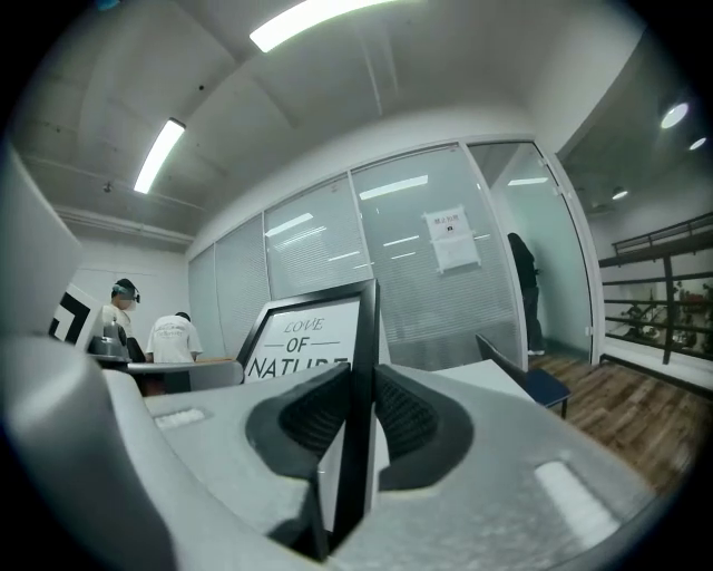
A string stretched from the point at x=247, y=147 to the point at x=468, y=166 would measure 2.9 m.
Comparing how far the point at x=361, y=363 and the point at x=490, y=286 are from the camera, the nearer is the point at x=361, y=363.
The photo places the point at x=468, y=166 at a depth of 1.2 m.
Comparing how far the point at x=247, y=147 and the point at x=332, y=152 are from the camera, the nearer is the point at x=332, y=152.
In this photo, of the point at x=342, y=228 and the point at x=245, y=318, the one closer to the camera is the point at x=342, y=228.
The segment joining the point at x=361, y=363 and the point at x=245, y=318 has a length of 2.3 m.
